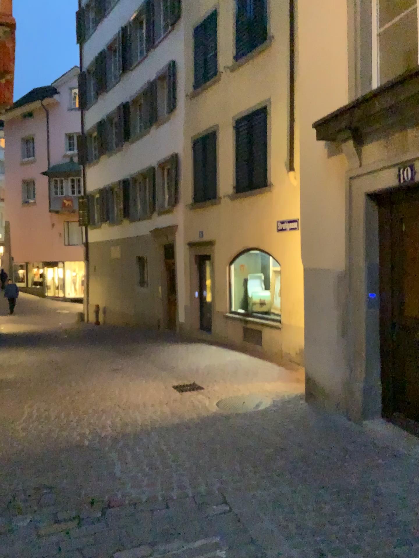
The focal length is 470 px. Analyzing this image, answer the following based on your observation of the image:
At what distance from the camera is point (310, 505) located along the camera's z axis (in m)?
3.03

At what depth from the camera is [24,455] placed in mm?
4094

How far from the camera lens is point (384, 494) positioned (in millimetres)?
3135

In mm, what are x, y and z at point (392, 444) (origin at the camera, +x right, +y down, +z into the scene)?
(1610, 1503, 4066)

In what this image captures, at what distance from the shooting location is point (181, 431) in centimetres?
460

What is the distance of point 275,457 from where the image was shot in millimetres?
3865

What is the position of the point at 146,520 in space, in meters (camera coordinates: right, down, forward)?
(-0.39, 1.55, 2.91)

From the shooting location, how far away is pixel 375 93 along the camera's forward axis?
4043 mm

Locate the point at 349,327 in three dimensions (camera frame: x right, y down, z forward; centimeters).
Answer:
(148, 57, 490)

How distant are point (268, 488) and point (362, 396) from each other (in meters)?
1.92

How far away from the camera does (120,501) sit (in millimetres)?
3195

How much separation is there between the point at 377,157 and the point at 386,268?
109 cm

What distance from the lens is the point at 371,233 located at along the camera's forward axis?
4676 millimetres

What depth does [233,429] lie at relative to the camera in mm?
4621
